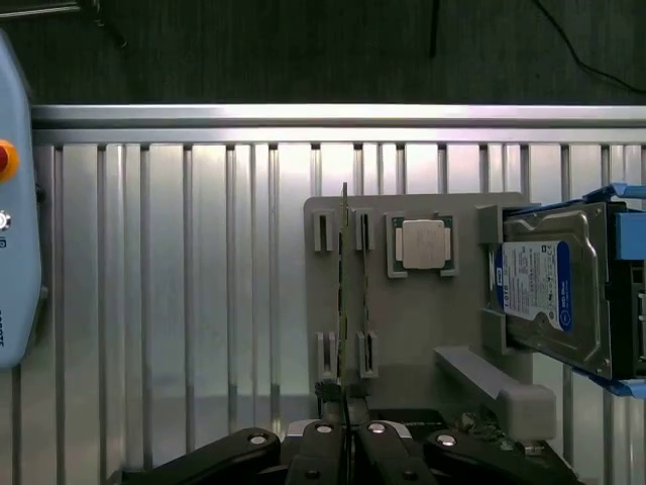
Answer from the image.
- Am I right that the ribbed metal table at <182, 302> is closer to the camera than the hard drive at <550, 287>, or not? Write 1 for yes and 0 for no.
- 0
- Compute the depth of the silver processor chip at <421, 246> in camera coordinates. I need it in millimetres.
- 352 millimetres
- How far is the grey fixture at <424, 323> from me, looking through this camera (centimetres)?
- 36.6 centimetres
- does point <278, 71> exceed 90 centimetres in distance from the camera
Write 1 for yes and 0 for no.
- 1
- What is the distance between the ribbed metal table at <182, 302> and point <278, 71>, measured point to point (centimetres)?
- 103.5 centimetres
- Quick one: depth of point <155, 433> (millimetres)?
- 366 millimetres
